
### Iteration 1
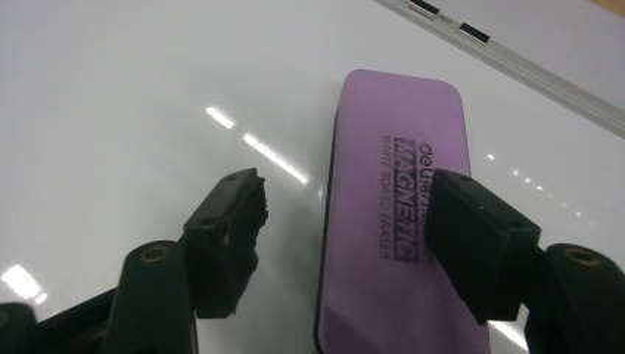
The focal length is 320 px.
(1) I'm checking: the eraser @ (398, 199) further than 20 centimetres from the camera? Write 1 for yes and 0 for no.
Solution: 0
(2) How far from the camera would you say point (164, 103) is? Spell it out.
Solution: Fifteen centimetres
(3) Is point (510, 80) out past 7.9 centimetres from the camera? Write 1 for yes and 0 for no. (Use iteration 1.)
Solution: 1
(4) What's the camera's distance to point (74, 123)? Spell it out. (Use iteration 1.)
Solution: Fourteen centimetres

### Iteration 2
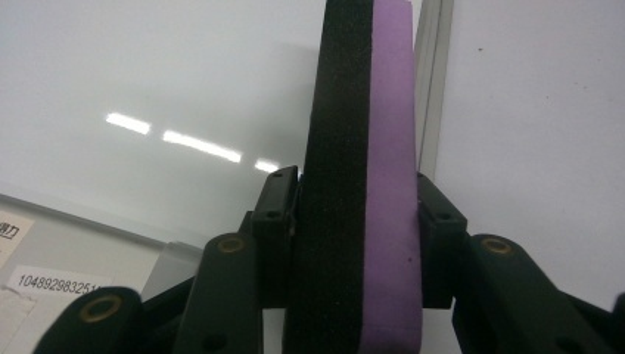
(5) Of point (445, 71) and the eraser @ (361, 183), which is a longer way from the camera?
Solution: Point (445, 71)
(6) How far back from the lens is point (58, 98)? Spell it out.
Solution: Fourteen centimetres
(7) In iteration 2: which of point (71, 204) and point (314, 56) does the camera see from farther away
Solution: Point (314, 56)
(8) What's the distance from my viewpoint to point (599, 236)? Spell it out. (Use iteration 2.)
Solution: Fourteen centimetres
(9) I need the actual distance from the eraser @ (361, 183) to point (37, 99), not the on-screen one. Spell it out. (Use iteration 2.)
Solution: Fifteen centimetres
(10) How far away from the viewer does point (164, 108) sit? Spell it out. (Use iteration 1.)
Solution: Fifteen centimetres
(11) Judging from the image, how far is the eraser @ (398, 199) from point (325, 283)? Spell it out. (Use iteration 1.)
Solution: Three centimetres
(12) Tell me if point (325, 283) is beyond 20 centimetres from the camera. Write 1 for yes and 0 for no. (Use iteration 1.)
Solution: 0
